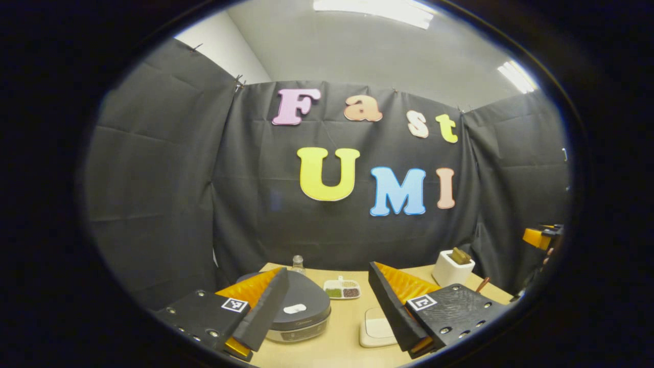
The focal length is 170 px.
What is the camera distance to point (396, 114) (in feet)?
3.187

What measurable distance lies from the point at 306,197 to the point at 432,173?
0.884 meters

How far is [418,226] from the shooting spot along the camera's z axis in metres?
0.971

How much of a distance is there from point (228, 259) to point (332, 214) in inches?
32.11

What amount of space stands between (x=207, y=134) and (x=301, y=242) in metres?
0.968

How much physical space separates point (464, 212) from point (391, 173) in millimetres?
785

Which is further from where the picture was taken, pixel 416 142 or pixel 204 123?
pixel 416 142

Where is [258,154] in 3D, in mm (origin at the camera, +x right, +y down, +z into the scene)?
(-433, -236, 916)

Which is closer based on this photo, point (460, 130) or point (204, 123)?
point (204, 123)

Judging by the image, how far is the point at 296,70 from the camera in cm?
278.2

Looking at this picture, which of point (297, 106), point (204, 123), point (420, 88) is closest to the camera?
point (204, 123)

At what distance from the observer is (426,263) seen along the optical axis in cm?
97.0

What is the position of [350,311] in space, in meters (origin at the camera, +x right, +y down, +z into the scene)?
(0.086, 0.557, 0.471)

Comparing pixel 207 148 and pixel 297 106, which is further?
pixel 297 106

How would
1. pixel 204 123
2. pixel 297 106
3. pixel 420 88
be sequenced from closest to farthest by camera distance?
pixel 204 123
pixel 297 106
pixel 420 88

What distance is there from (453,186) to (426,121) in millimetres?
608

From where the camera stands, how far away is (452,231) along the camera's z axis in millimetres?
993

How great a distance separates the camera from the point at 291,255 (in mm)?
920

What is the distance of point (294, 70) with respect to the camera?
2800 millimetres

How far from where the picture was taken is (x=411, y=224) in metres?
0.968

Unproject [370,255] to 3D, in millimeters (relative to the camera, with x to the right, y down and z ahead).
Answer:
(263, 491, 944)

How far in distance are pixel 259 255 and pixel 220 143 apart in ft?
2.904

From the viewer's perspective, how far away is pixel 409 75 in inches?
85.18
